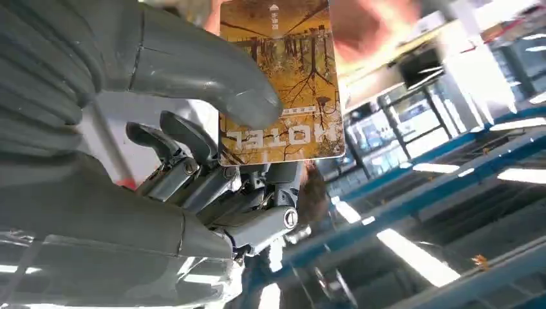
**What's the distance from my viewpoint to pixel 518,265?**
Pixel 518,265 sits about 199 cm away.

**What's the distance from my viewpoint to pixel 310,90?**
Pixel 310,90 sits about 11 cm away.

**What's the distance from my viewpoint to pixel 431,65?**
Pixel 431,65 sits about 268 cm away.

